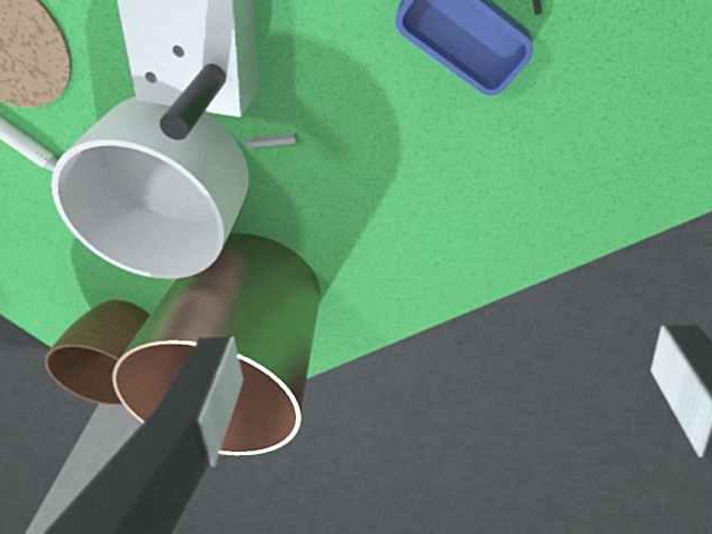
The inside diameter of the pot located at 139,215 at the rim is 11 cm.
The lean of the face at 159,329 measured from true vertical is 4°.
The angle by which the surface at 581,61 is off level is 0°.
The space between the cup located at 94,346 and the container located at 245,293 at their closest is 4 cm.
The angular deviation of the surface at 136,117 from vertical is 1°.
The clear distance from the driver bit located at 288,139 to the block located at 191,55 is 3 cm.
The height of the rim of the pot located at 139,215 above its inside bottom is 6 cm.
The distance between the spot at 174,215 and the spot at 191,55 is 16 cm.
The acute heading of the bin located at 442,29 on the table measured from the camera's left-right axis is 31°.
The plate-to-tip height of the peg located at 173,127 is 6 cm.
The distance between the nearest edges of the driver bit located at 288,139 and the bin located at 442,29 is 11 cm.
